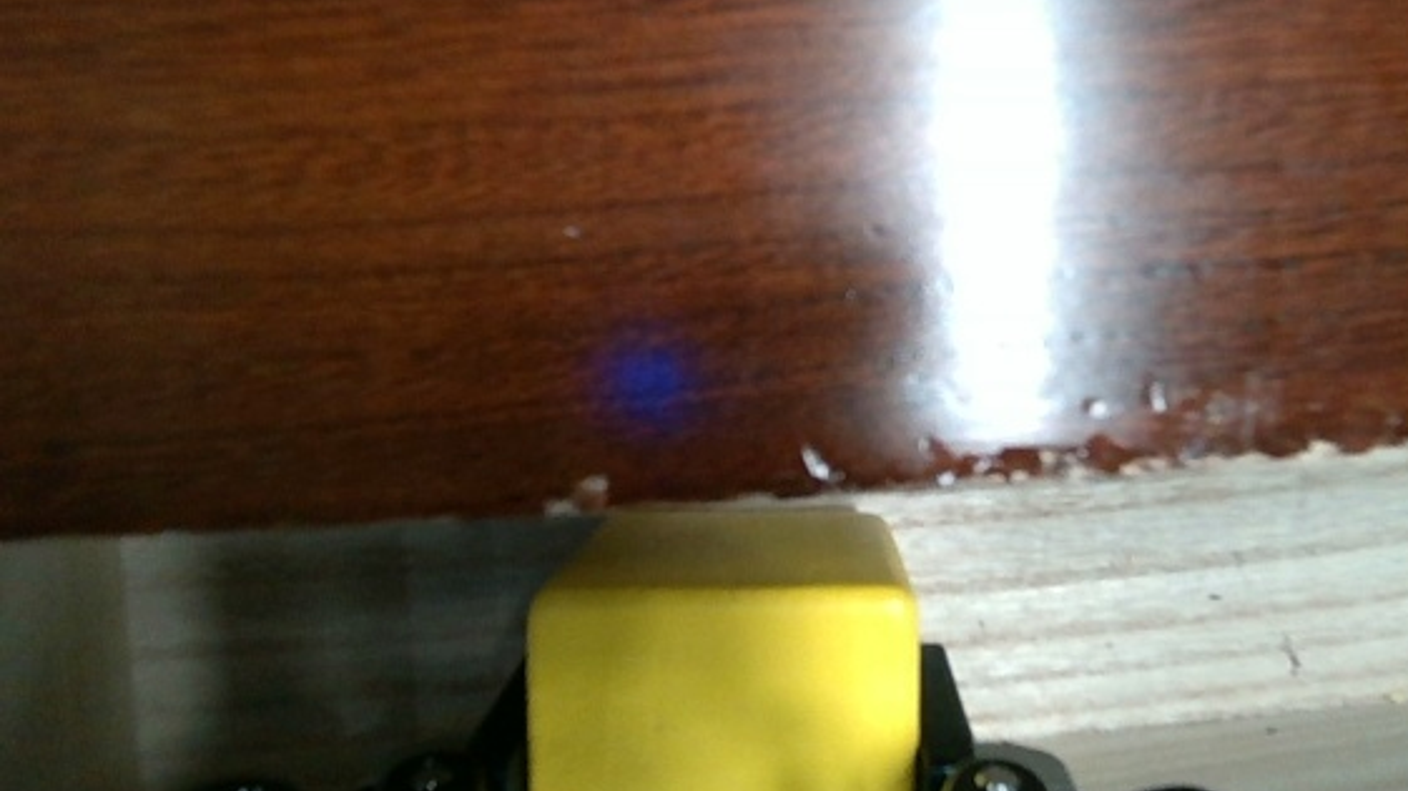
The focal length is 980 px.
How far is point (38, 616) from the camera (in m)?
0.144
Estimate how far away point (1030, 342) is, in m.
0.091
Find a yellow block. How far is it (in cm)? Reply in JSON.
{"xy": [729, 659], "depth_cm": 12.0}
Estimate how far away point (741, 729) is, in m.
0.119
